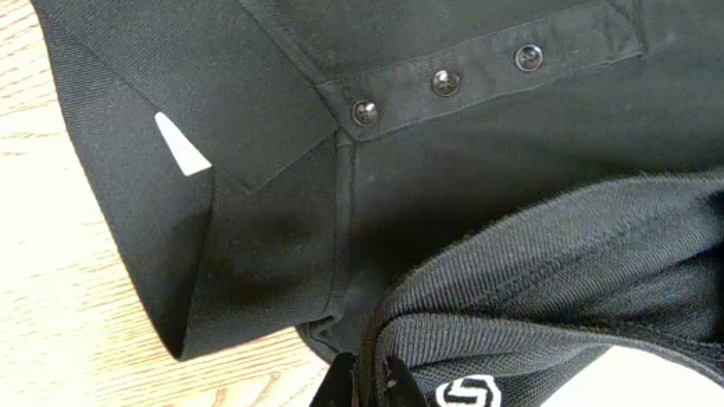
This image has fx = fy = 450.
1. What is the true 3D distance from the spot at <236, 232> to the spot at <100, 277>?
77 millimeters
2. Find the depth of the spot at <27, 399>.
238 millimeters
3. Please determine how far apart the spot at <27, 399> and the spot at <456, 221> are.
243 millimeters
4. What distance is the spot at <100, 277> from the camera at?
223 millimeters
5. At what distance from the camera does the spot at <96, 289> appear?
225 millimeters
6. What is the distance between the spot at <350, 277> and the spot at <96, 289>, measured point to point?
128 millimeters
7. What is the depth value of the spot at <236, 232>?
206 millimeters
